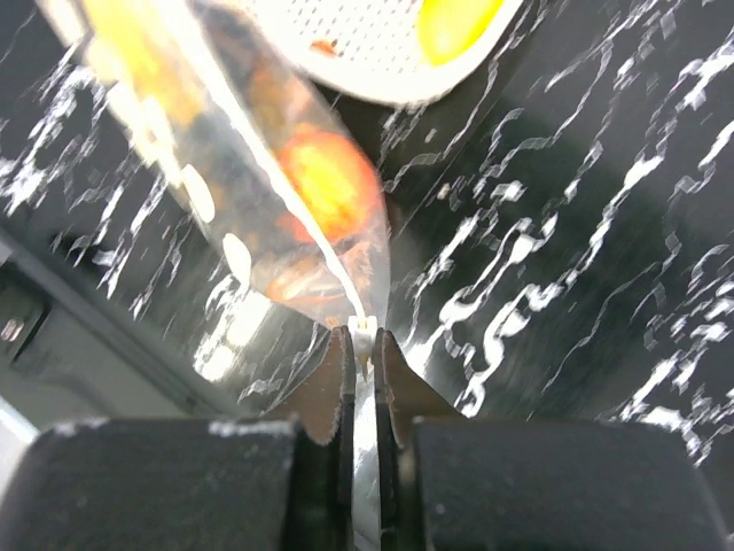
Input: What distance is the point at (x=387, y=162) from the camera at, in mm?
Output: 386 millimetres
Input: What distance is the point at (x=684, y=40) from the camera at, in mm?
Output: 350 millimetres
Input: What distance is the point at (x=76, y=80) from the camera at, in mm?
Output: 435 millimetres
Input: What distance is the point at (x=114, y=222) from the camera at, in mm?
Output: 428 millimetres
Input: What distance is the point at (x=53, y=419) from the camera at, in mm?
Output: 433 millimetres
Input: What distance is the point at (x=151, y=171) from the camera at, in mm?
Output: 422 millimetres
